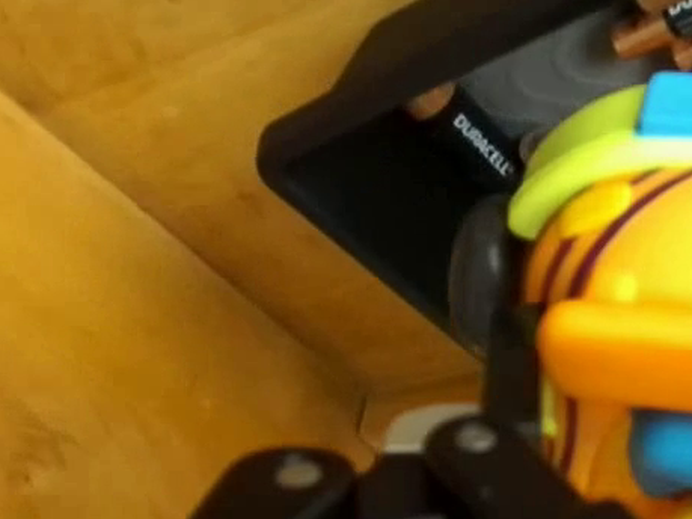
Along the camera's viewing axis, the surface at (602, 64) is 26.2 cm out.
From the surface at (342, 432) to the surface at (124, 62) it is 16.6 cm.
In terms of distance to the camera, between the surface at (97, 86) and the surface at (347, 195) the larger belongs to the surface at (97, 86).
The camera sees the surface at (486, 513) at a depth of 10.7 cm.
